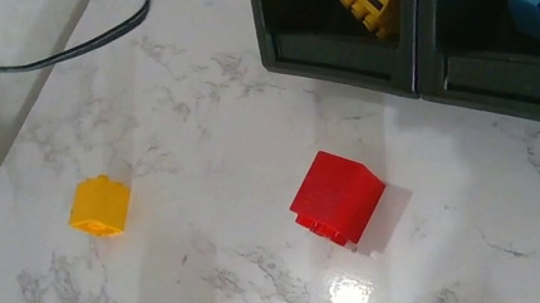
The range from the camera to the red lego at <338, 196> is 26.5 centimetres.
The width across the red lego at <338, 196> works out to 4.2 centimetres.
